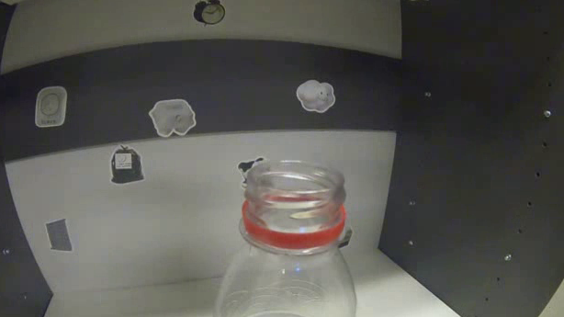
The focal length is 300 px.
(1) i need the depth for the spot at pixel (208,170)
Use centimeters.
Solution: 30.7 cm
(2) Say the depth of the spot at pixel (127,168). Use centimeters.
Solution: 27.6 cm
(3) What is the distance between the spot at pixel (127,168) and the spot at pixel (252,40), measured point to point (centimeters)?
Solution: 20.0 cm
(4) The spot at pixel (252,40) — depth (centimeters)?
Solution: 29.5 cm
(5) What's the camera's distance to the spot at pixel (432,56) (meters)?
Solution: 0.312 m
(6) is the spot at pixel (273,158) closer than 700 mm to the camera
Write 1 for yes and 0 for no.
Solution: 1
